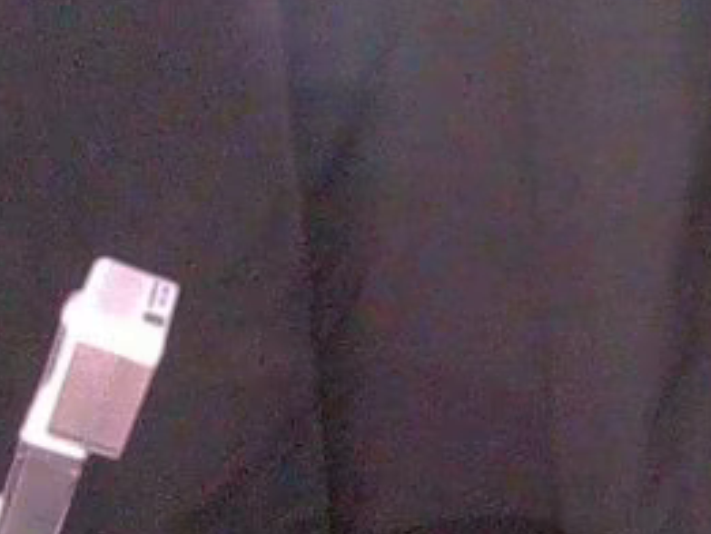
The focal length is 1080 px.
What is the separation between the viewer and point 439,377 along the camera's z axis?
0.860m

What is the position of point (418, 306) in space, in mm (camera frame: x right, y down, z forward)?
(50, 32, 846)

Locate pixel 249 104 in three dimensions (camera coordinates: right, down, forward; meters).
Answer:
(-0.072, -0.111, 0.784)

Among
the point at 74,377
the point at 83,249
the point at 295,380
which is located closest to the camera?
the point at 74,377

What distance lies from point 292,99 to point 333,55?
0.140ft

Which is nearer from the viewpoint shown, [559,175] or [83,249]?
[83,249]

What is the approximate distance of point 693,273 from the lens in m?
0.857

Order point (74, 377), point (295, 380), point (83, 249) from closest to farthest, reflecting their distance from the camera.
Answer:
point (74, 377) < point (83, 249) < point (295, 380)

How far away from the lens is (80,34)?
755mm

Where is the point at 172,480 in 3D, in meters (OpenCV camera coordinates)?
(-0.136, 0.161, 0.806)

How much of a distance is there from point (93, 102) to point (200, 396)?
0.713 ft

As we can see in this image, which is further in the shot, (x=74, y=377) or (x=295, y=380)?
(x=295, y=380)

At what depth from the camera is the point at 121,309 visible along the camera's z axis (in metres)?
0.300

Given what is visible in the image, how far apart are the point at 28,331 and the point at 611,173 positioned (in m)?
0.450

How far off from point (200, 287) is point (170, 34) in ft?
0.568

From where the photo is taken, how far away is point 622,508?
881mm

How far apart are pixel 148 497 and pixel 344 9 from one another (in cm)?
38.1

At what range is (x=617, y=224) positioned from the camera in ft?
2.795

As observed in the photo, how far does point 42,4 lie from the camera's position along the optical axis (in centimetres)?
74.9

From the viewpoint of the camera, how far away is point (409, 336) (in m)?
0.849

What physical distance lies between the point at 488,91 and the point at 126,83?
0.261 m

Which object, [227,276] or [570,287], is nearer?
[227,276]

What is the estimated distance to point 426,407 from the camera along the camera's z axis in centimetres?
86.3
